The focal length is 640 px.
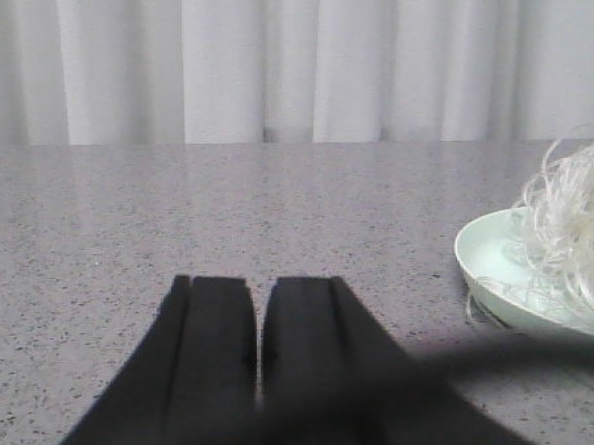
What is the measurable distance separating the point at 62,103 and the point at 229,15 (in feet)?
0.749

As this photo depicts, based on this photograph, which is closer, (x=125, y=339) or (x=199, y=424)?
(x=199, y=424)

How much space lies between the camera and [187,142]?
73.3cm

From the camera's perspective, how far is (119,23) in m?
0.708

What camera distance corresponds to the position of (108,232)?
0.477 m

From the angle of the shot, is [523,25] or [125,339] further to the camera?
[523,25]

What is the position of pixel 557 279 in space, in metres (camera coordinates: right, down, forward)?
(0.137, 0.030, 0.355)

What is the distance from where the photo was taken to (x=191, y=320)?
97 mm

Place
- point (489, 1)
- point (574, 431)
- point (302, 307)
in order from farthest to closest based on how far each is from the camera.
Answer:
point (489, 1) → point (574, 431) → point (302, 307)

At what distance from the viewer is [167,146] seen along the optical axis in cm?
73.3

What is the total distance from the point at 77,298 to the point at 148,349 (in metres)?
0.311

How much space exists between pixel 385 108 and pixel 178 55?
0.802ft

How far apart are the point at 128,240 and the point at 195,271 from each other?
8.0 cm

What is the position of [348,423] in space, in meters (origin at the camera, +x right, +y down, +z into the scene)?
(0.006, 0.024, 0.081)

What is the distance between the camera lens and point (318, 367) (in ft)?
0.294

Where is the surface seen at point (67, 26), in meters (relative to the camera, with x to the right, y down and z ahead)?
(-0.253, -0.216, 0.691)

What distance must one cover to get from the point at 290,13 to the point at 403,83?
0.494 feet

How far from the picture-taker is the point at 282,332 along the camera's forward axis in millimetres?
97

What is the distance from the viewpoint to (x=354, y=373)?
0.283 feet

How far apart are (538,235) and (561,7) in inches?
16.54

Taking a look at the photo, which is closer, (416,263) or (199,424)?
(199,424)

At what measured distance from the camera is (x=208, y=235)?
47.1 cm

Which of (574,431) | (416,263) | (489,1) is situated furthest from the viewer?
(489,1)
